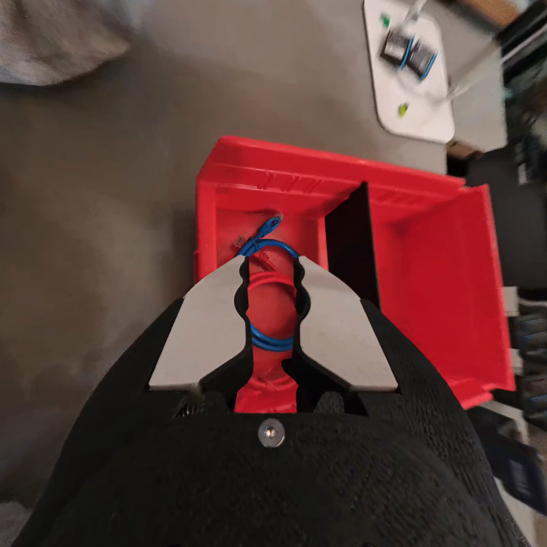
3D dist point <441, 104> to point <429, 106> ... 0.033 m
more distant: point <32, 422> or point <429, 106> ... point <429, 106>
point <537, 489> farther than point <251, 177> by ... 0.067 m
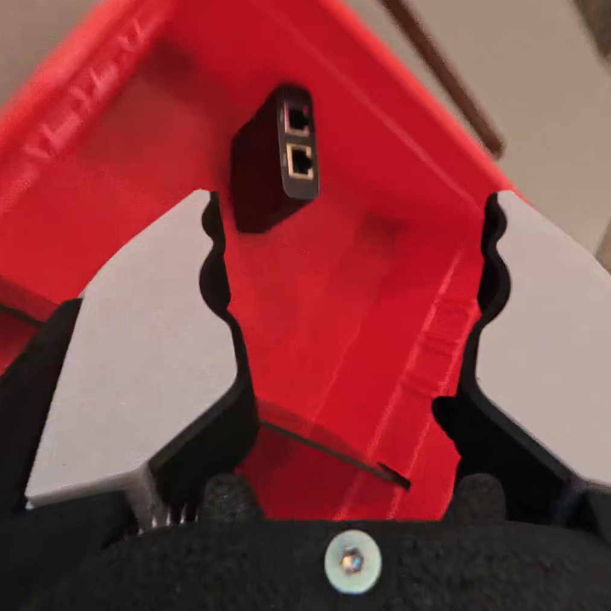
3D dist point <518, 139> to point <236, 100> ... 0.239 m
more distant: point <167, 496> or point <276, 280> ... point <276, 280>
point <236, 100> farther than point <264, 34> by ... 0.059 m
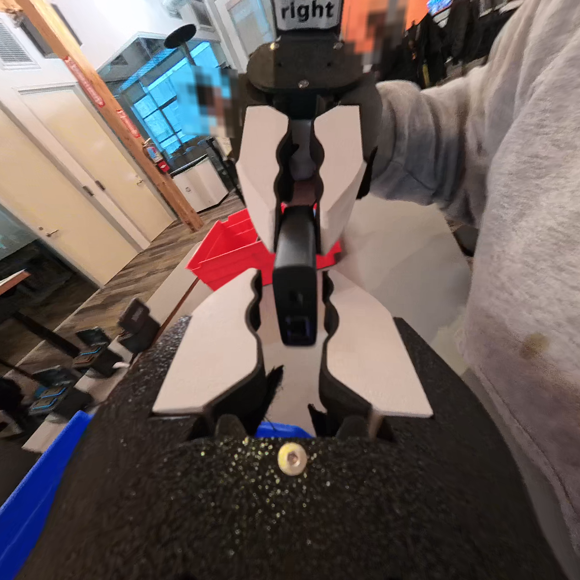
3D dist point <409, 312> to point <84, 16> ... 5.712 m
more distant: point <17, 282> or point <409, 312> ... point <17, 282>
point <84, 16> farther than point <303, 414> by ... 3.077 m
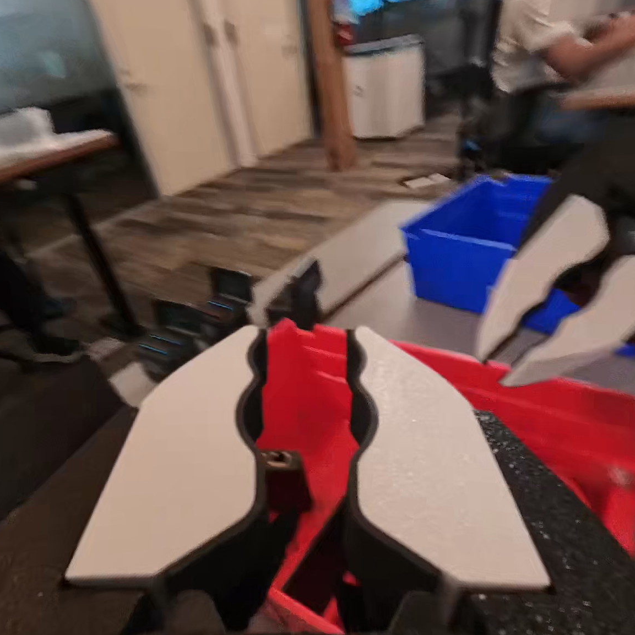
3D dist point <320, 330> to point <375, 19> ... 5.859 m
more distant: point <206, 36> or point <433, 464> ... point <206, 36>
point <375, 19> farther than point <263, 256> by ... 2.596 m
